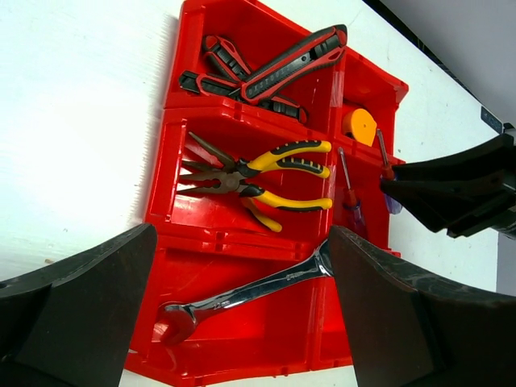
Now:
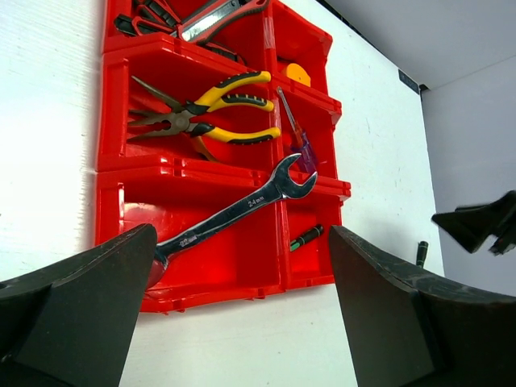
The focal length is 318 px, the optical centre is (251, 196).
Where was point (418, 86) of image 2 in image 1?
[502, 125]
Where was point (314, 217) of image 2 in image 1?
hidden
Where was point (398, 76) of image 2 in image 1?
[480, 115]
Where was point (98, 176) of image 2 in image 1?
hidden
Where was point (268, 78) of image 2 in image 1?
[327, 149]
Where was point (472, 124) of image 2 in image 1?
out of view
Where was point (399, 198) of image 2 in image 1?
[455, 255]
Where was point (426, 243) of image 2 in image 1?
hidden
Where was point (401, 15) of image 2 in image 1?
[496, 51]
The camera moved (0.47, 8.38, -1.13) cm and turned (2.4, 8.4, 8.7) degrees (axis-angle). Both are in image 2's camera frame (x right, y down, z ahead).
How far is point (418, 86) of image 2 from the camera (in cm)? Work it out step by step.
In image 1: (502, 125)
Lens distortion: small
With the camera's turn undone = (502, 125) rotated by (-2.4, -8.4, -8.7) degrees = (421, 115)
Parallax in y = 115 - 86 = 29 px
Pixels from centre = 115 - 196 = -81 px
Depth = (focal length × move down - pixels from centre × move ahead) / parallax = (318 × 8.38 - (-81) × (-1.13)) / 29 = (2664.84 - 91.53) / 29 = 2573.31 / 29 = 88.7 cm
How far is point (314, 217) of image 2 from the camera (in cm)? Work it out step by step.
In image 1: hidden, so can't triangulate
Depth ≈ 48.9 cm
